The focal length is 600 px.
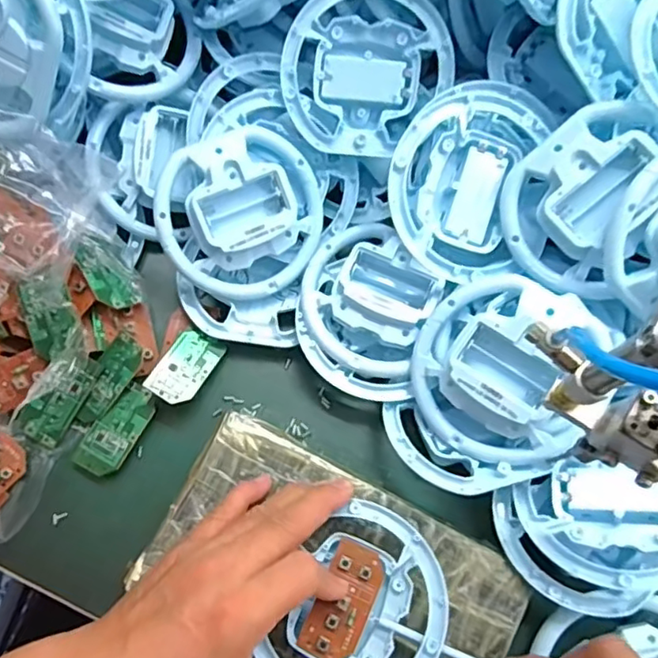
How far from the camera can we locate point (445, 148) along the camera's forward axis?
0.369 m

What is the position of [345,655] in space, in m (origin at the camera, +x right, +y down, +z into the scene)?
(0.008, 0.170, 0.299)

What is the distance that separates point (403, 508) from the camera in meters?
0.348

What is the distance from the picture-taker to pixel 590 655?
288 millimetres

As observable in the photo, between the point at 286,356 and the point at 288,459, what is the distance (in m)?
0.073

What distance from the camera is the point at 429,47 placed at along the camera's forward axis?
40.1 centimetres

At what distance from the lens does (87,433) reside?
0.360 meters

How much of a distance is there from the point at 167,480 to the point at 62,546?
7.7 cm

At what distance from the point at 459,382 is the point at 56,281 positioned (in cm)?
24.3

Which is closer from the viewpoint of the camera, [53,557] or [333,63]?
[53,557]

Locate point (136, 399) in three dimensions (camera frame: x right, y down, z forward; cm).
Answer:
(-12.2, 4.6, 36.8)

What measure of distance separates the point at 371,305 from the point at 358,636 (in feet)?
0.607

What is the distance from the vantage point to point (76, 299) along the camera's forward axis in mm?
371

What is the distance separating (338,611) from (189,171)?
0.882ft

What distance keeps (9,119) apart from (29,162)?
0.140 ft

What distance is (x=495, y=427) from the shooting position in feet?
1.117

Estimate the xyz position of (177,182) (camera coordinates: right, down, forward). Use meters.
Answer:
(-0.094, -0.088, 0.371)

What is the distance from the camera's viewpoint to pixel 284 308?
15.57 inches

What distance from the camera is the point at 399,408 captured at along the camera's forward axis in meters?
0.368

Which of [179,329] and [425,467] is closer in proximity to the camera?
[425,467]
